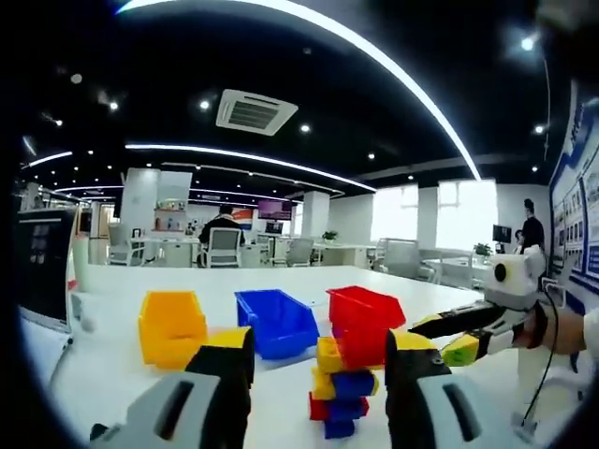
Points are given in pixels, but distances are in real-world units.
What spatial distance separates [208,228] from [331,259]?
3049 millimetres

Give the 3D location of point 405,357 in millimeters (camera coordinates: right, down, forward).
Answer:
(41, 52, 70)

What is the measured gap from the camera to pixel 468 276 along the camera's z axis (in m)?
1.553

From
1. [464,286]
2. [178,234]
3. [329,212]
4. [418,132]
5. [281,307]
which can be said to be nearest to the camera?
[281,307]

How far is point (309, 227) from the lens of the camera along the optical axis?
5.507m

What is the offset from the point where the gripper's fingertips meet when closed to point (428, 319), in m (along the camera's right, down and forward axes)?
(0.142, 0.043, 0.073)

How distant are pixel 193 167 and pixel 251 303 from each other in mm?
5280

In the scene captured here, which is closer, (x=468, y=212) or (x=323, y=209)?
(x=468, y=212)

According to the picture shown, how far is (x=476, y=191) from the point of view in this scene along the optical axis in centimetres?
335.5

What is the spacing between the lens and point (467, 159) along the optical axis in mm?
2544

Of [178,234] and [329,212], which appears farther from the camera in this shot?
[329,212]

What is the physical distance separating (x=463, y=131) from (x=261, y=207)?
3.796m

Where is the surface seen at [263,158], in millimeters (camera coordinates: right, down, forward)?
(-1037, -1733, 3755)

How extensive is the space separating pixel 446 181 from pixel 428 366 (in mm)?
5374

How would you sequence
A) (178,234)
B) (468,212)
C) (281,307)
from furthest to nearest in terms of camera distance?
(468,212) > (178,234) > (281,307)

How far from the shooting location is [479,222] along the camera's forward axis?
10.893 ft

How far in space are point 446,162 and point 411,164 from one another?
2.895 feet

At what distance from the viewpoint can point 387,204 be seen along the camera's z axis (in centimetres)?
528.9

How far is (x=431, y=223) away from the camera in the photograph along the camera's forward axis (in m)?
4.288

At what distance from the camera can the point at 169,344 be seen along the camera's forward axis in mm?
200

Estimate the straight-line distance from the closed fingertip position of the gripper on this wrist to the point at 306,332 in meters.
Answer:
0.221

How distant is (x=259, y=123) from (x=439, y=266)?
115.30 inches

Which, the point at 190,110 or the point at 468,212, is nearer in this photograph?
the point at 190,110

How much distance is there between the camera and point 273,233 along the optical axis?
3.594 meters

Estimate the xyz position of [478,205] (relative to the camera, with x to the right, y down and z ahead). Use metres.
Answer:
(3.838, -0.851, 3.332)

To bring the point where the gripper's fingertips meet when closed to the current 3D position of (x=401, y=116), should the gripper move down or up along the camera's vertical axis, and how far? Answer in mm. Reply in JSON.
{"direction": "up", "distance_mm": 1936}

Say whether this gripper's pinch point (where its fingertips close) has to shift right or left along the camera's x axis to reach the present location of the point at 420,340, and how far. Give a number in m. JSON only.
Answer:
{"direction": "right", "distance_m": 0.059}
